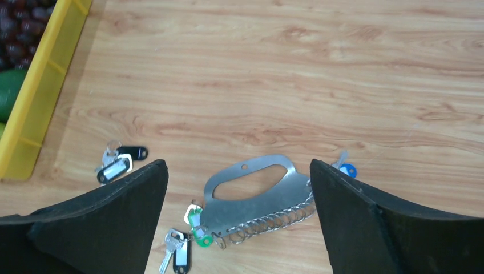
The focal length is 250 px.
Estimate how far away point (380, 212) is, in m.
0.07
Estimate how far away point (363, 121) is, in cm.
34.2
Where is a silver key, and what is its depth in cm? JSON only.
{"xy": [173, 242], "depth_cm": 30.3}
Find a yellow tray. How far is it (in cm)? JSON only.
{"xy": [29, 120], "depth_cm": 33.2}
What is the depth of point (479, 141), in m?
0.32
